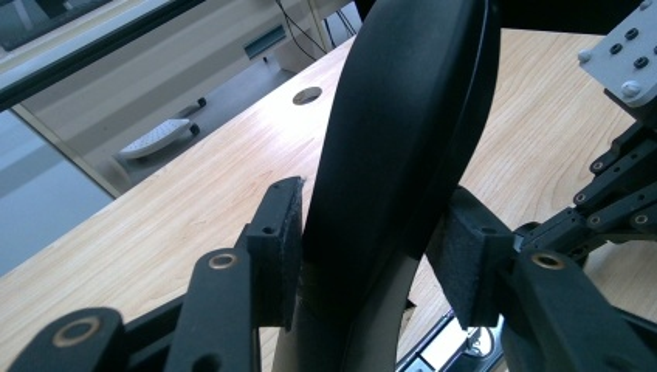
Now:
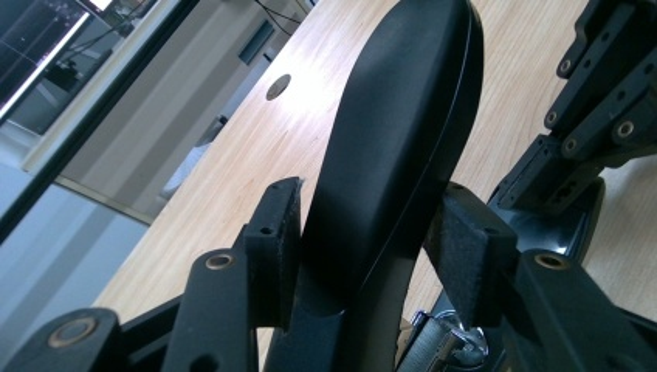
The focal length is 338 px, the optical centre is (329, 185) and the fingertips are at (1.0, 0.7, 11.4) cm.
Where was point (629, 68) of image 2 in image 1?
[650, 182]
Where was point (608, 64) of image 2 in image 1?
[632, 174]
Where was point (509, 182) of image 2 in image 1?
[534, 234]
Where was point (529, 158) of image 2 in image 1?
[557, 221]
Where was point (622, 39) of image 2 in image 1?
[646, 162]
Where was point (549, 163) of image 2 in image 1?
[574, 228]
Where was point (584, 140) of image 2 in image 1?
[607, 219]
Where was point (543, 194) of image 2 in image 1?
[558, 248]
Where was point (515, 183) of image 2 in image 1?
[540, 237]
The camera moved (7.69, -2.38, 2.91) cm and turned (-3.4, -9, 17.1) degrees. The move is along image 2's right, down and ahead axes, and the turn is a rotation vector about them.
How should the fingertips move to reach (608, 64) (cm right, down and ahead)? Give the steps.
Same point in image 1: (632, 174)
Lens distortion: small
Without the rotation = (632, 174) rotated by (3.4, 9, -17.1) degrees = (724, 36)
Parallax in x = 724 - 608 = 116 px
Pixels from centre = 724 - 329 = 395 px
Depth = (focal length × move right - pixels from centre × move ahead) / parallax = (338 × 7.69 - 395 × 2.91) / 116 = (2599.22 - 1149.45) / 116 = 1449.77 / 116 = 12.5 cm
Right of the camera = (x - centre x) × depth / focal length = (608 - 329) × 12.5 / 338 = 10.3 cm
Down from the camera = (y - centre y) × depth / focal length = (64 - 185) × 12.5 / 338 = -4.5 cm
Offset = (right, down, depth) - fingertips = (10.3, -4.5, 12.5) - (1.0, 0.7, 11.4) = (9.3, -5.2, 1.1) cm
Between the fingers? no
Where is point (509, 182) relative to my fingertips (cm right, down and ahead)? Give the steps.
Same point in image 1: (534, 234)
Lens distortion: small
Without the rotation = (534, 234) rotated by (3.4, 9, -17.1) degrees = (617, 140)
Parallax in x = 617 - 509 = 108 px
Pixels from centre = 617 - 329 = 288 px
Depth = (focal length × move right - pixels from centre × move ahead) / parallax = (338 × 7.69 - 288 × 2.91) / 108 = (2599.22 - 838.08) / 108 = 1761.14 / 108 = 16.3 cm
Right of the camera = (x - centre x) × depth / focal length = (509 - 329) × 16.3 / 338 = 8.7 cm
Down from the camera = (y - centre y) × depth / focal length = (182 - 185) × 16.3 / 338 = -0.1 cm
Offset = (right, down, depth) - fingertips = (8.7, -0.1, 16.3) - (1.0, 0.7, 11.4) = (7.7, -0.8, 4.9) cm
Between the fingers? no
